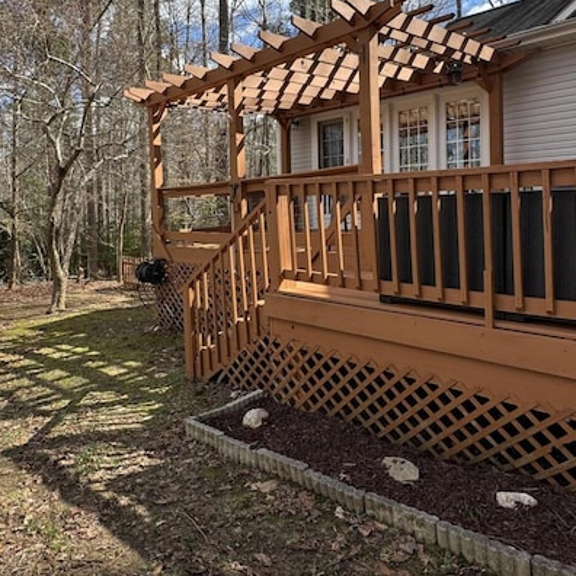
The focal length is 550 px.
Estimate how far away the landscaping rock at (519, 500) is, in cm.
283.9
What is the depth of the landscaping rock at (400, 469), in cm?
324.6
